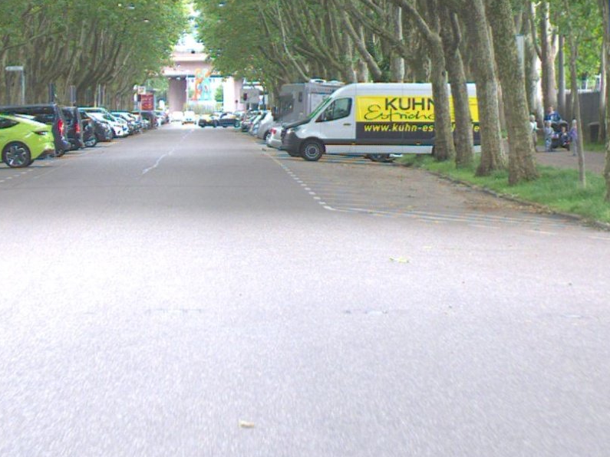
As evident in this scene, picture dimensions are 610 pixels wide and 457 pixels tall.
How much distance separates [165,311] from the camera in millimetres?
20155

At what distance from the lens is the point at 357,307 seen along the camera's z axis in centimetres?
2059

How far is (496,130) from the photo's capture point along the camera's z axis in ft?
246

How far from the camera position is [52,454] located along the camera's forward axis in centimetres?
1159
